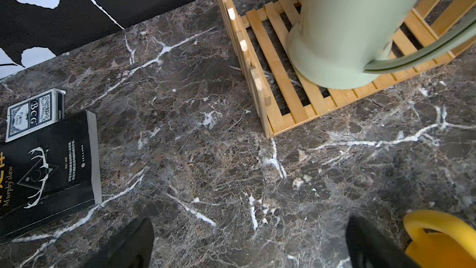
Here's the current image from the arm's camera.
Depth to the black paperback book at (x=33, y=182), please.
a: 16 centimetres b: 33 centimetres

b

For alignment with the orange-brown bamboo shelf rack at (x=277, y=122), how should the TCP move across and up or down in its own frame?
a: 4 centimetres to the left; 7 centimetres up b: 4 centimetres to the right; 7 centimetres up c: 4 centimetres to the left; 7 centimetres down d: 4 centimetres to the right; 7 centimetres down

d

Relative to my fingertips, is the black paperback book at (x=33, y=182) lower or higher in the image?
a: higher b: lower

a

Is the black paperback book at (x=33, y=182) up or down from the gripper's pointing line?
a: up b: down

b

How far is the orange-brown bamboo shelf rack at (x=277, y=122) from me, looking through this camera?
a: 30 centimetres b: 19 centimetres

a

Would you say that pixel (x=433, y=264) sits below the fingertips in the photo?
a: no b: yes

b

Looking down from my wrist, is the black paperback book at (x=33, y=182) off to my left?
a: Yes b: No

a

